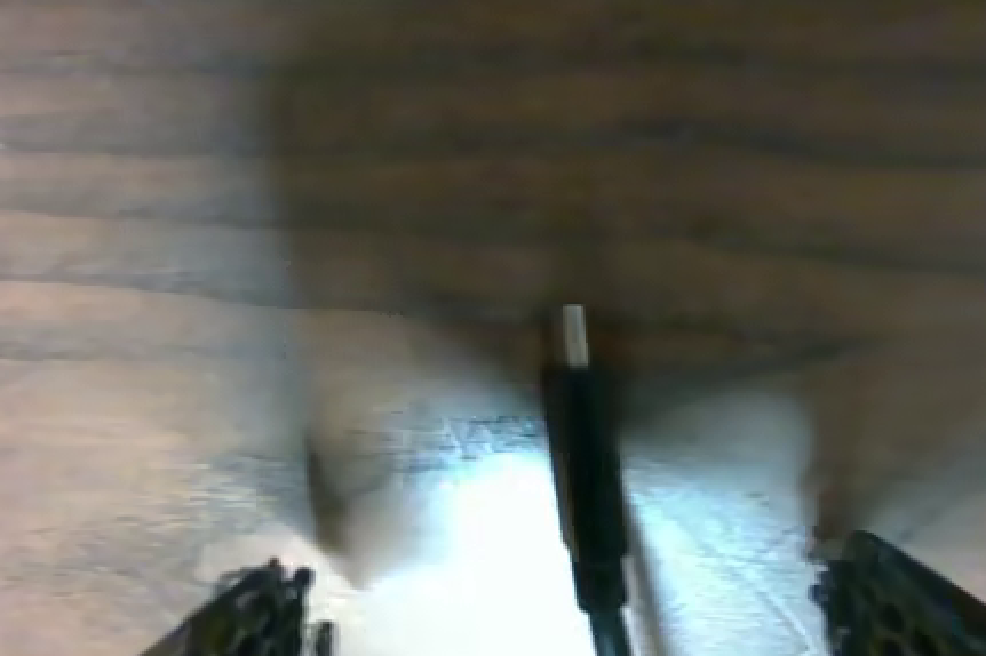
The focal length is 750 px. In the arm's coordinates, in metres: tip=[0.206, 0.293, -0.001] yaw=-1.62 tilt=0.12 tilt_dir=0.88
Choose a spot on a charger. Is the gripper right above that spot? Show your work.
Charger: at (586, 478)
Spot straight below the gripper: (549, 565)
Error right in the image ≈ 0.005 m
Error up in the image ≈ 0.021 m
Image right, in the arm's axes = (cos(yaw), sin(yaw)) = (cos(-1.62), sin(-1.62)) = (-0.049, -0.999)
Image up, in the arm's axes = (-sin(yaw), cos(yaw)) = (0.999, -0.049)
Move = error right × image right + error up × image up = 0.005 × (-0.049, -0.999) + 0.021 × (0.999, -0.049) = (0.021, -0.006) m
Goal = tip + move = (0.206, 0.293) + (0.021, -0.006) = (0.227, 0.287) m
Distance to move = √(0.021² + (-0.006)²) = 0.022 m
Lined up (within 0.02 m)? 0.022 ≥ 0.02, so no
